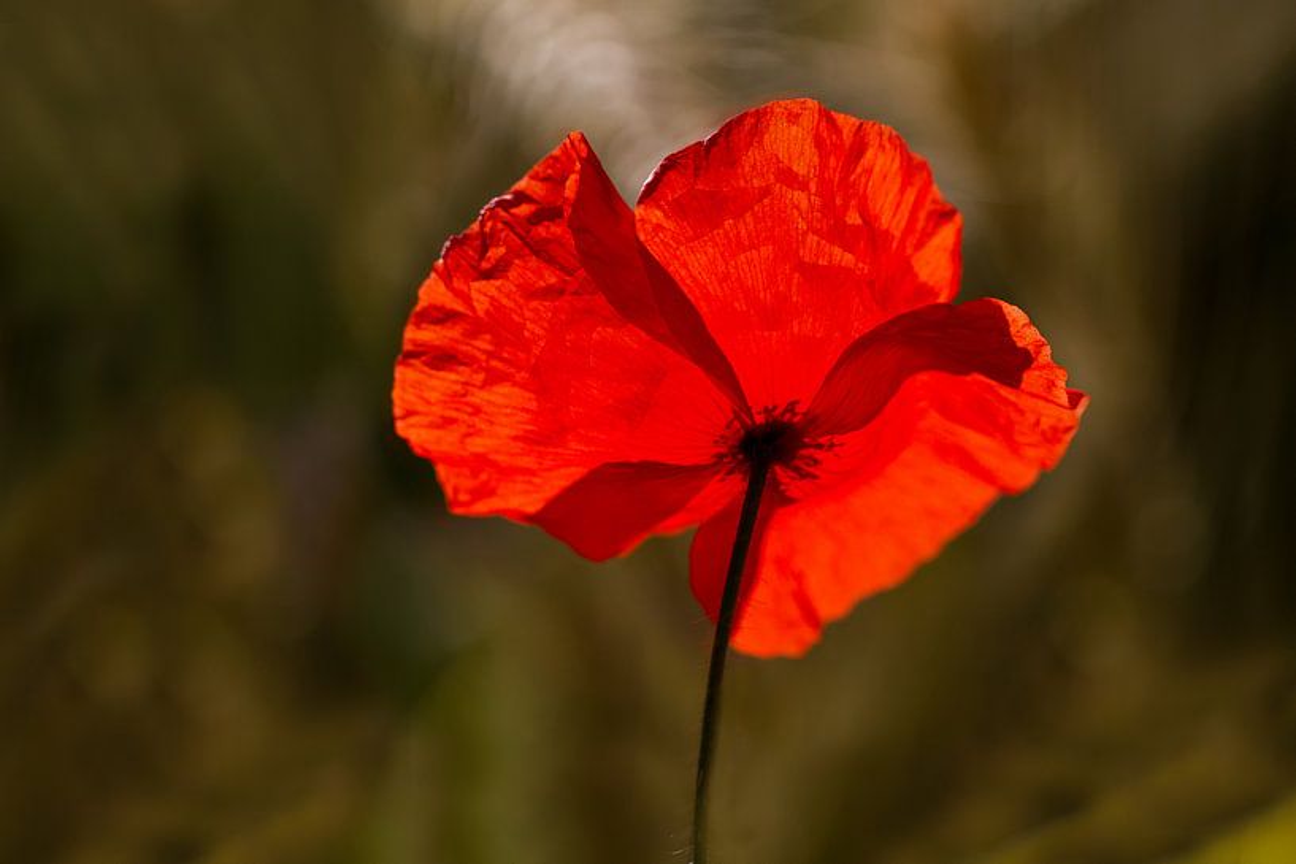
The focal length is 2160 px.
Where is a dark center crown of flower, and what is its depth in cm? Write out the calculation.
Pixel: (773, 441)
Edge pixels: (724, 439), (830, 446)
Size in the image = √((830 - 724)² + (446 - 439)²) = 106 px
True size ≈ 1.1 cm
Distance = focal length × true size / size in the image = 2160 × 1.1 / 106 = 22.4 cm
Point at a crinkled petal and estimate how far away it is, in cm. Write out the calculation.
Pixel: (555, 354)
Edge pixels: (565, 538), (568, 138)
Size in the image = √((568 - 565)² + (538 - 138)²) = 400 px
True size ≈ 4.1 cm
Distance = focal length × true size / size in the image = 2160 × 4.1 / 400 = 22.1 cm
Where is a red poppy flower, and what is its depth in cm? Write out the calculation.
Pixel: (727, 362)
Edge pixels: (408, 328), (1084, 400)
Size in the image = √((1084 - 408)² + (400 - 328)²) = 680 px
True size ≈ 7.0 cm
Distance = focal length × true size / size in the image = 2160 × 7.0 / 680 = 22.2 cm
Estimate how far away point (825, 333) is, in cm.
22.0
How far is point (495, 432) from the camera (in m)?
0.222
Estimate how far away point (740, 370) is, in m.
0.224
